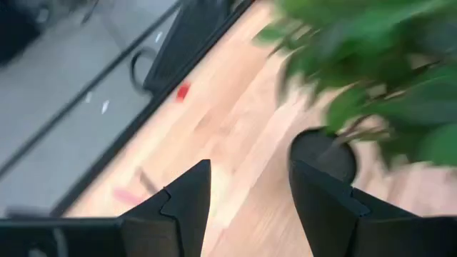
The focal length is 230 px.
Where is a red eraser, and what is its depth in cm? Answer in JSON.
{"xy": [183, 90], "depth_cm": 60.9}
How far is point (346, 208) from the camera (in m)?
0.062
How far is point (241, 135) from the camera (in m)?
0.546
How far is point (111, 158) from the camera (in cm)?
52.8
